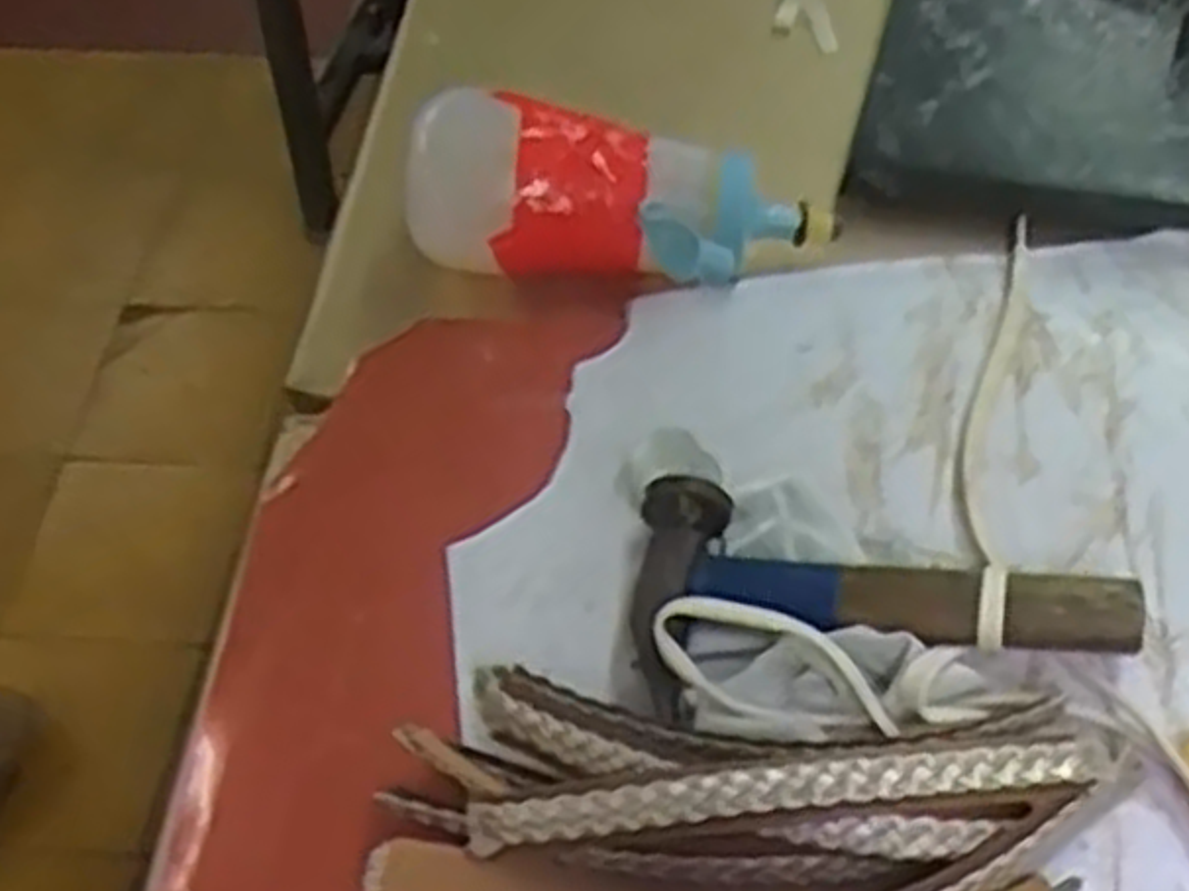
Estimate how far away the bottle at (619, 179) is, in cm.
53.4
